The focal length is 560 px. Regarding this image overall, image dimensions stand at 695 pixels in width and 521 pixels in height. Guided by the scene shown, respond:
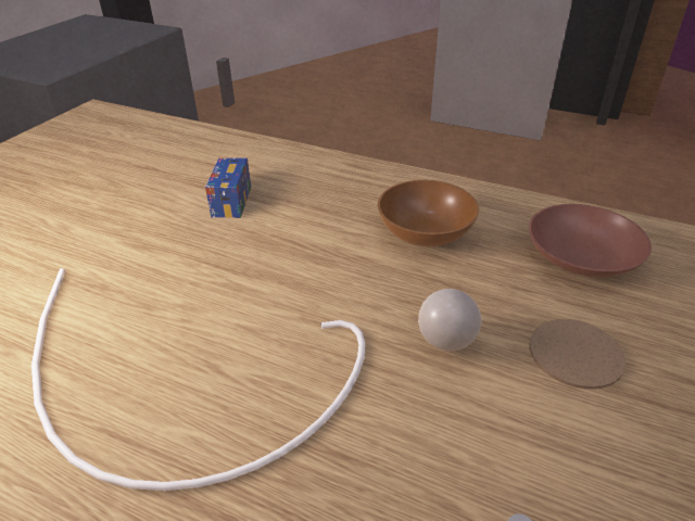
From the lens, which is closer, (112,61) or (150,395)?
(150,395)

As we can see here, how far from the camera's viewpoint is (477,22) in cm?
258.3

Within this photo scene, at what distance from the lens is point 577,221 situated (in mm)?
734

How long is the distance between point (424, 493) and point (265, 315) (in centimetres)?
25.9

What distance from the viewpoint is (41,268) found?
0.69 meters

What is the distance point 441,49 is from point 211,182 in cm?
226.4

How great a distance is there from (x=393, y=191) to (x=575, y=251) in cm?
24.2

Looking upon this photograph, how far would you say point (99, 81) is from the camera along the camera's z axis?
1.42 meters

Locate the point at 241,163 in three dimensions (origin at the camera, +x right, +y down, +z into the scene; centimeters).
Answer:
(-15.0, -13.7, 79.7)

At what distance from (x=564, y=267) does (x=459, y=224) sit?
0.480ft

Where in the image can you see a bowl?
(428, 212)

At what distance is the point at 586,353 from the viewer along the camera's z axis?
56.8cm

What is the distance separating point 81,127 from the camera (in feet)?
3.32

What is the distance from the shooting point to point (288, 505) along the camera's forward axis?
449 millimetres

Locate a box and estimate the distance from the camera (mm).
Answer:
(228, 188), 747 mm

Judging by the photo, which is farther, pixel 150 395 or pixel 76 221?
pixel 76 221

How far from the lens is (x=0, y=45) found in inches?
59.80

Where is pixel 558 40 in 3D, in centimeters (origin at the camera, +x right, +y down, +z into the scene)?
(92.9, -96.7, 248.1)

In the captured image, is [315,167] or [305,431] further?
[315,167]
